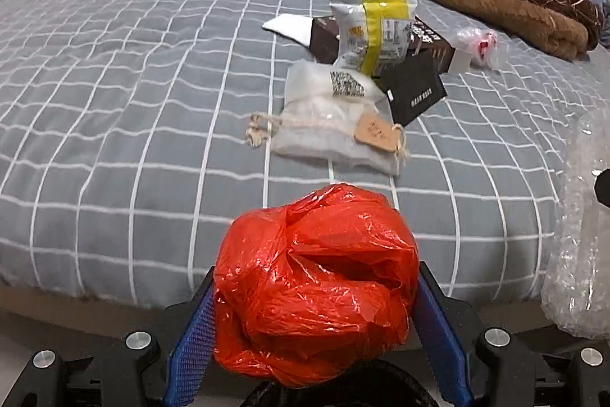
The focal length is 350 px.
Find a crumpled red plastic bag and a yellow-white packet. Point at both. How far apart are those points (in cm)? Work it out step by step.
Crumpled red plastic bag: pixel (314, 287), depth ≈ 9.7 cm
Yellow-white packet: pixel (376, 31), depth ≈ 29.1 cm
Gap across the image ≈ 18.2 cm
Depth gap = 29.1 - 9.7 = 19.4 cm
Distance = √(gap across the image² + depth gap²) = √(18.2² + 19.4²) = 26.6 cm
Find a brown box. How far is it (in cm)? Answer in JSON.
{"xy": [325, 37], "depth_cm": 35.3}
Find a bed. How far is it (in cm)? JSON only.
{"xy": [95, 135], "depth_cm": 25.6}
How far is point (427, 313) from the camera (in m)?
0.090
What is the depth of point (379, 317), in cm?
9.2
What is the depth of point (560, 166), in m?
0.331
